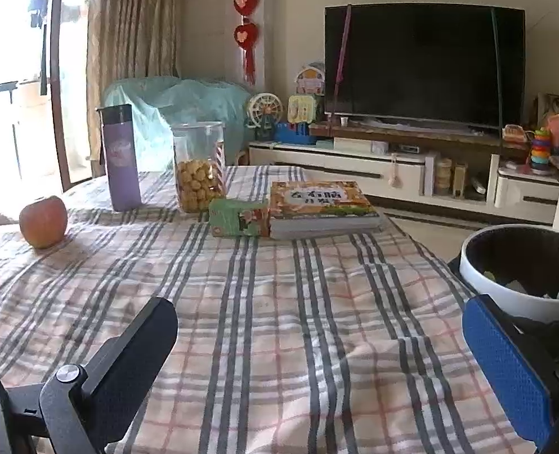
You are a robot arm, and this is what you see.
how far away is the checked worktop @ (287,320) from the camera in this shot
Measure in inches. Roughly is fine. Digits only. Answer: 13
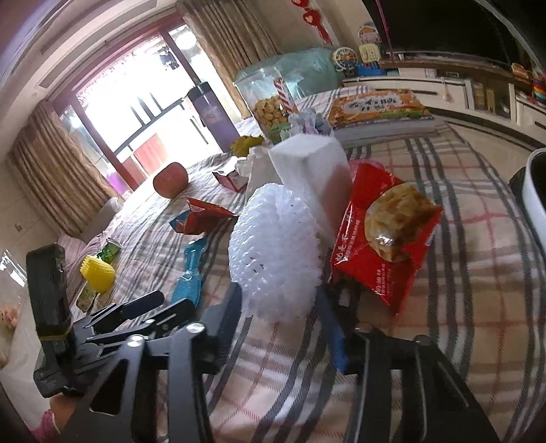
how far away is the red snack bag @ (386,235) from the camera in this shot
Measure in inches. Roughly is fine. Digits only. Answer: 4
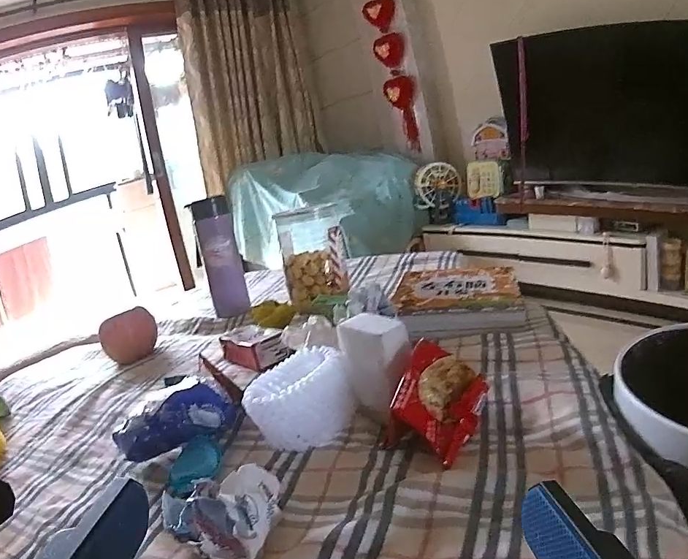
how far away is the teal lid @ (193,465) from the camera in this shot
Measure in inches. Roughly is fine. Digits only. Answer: 12
